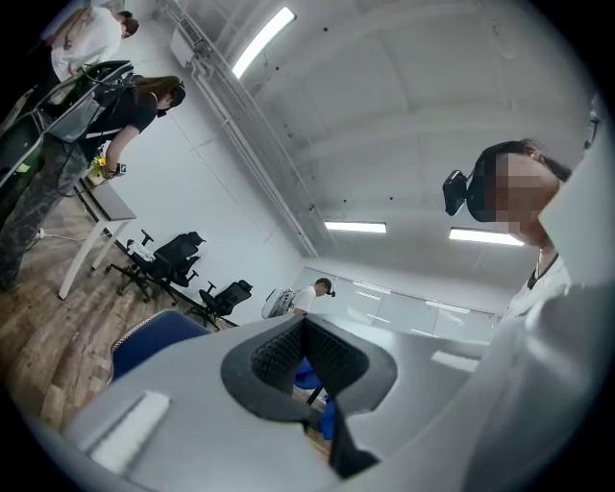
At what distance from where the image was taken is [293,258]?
3986 millimetres

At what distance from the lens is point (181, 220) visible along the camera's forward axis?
2022mm

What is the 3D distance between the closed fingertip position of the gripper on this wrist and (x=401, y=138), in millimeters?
2734

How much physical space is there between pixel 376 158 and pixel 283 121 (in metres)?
1.96

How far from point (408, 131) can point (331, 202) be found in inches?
87.65

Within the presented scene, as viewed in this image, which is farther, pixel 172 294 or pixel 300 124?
pixel 300 124

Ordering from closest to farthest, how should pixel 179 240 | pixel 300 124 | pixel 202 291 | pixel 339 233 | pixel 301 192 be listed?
pixel 179 240, pixel 202 291, pixel 300 124, pixel 301 192, pixel 339 233

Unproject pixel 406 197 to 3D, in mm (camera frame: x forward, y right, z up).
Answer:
(2290, 1934, 830)

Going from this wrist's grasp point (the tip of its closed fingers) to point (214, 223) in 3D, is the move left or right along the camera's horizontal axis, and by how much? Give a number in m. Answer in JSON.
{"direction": "left", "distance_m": 1.656}

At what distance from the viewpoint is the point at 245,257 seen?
296.7cm

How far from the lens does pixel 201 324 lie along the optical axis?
1.83m

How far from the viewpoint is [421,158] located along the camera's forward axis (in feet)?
5.57

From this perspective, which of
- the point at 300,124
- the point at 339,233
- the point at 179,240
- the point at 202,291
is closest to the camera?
the point at 179,240

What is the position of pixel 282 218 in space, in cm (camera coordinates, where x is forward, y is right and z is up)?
(368.7, -51.0, 60.8)

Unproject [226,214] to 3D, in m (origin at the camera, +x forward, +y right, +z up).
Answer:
(2.622, -1.494, 0.535)

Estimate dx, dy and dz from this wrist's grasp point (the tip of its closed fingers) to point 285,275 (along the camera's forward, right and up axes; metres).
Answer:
(3.682, -0.458, -0.836)

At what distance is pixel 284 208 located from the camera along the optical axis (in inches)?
116.71

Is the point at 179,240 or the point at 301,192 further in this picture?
the point at 301,192

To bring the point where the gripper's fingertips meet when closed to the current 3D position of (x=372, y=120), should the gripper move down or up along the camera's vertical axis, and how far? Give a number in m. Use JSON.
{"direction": "up", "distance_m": 1.950}

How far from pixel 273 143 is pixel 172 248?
2.64 metres

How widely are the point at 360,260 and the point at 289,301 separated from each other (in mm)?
2392

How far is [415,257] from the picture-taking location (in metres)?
2.69

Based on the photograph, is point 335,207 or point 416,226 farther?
point 335,207

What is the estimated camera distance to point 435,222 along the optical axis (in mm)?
2195

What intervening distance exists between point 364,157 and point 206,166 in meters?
2.90

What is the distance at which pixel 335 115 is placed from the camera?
1.96 meters

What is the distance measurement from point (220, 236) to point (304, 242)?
1.94 metres
